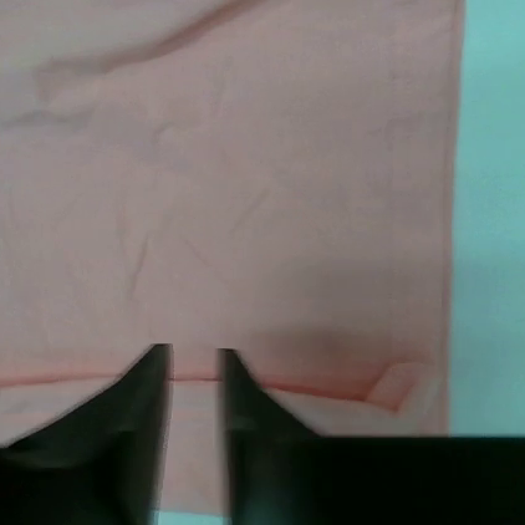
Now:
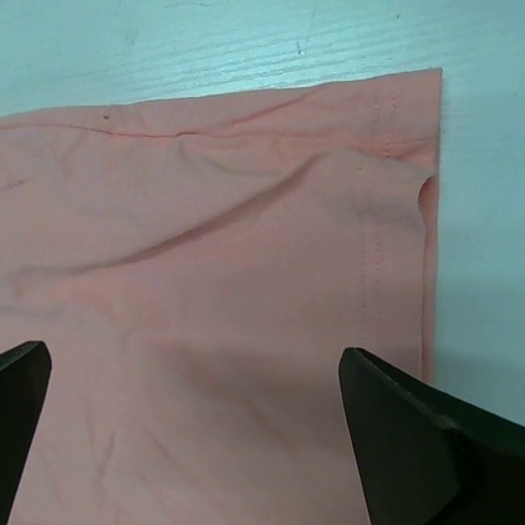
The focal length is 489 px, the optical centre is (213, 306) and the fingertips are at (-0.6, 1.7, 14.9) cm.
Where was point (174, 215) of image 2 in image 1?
out of view
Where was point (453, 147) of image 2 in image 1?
out of view
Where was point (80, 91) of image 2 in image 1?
out of view
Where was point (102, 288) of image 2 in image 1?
[132, 85]
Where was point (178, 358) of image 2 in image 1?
[210, 154]
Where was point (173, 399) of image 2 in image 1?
[205, 199]
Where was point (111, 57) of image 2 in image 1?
out of view
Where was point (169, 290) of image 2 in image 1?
[201, 81]
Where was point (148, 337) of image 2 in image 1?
[180, 134]
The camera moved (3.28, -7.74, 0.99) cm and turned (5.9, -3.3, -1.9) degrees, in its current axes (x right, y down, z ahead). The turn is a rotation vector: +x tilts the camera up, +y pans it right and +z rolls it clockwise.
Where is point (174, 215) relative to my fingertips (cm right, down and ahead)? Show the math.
Match in image 1: out of view, so can't triangulate
Estimated depth ≈ 23.1 cm
Right of the camera = (x − centre x) × depth ÷ focal length = (174 − 213) × 23.1 ÷ 489 = -1.8 cm
Down from the camera = (y − centre y) × depth ÷ focal length = (215 − 306) × 23.1 ÷ 489 = -4.3 cm
Offset = (right, down, depth) − fingertips = (-1.8, -4.3, 23.1) − (-0.6, 1.7, 14.9) = (-1.2, -6.0, 8.2) cm
Between the fingers? no
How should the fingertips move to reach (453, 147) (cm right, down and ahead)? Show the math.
Match in image 1: out of view, so can't triangulate
Estimated depth ≈ 19.3 cm
Right of the camera = (x − centre x) × depth ÷ focal length = (453 − 213) × 19.3 ÷ 489 = 9.5 cm
Down from the camera = (y − centre y) × depth ÷ focal length = (147 − 306) × 19.3 ÷ 489 = -6.3 cm
Offset = (right, down, depth) − fingertips = (9.5, -6.3, 19.3) − (-0.6, 1.7, 14.9) = (10.1, -8.0, 4.4) cm
Between the fingers? no
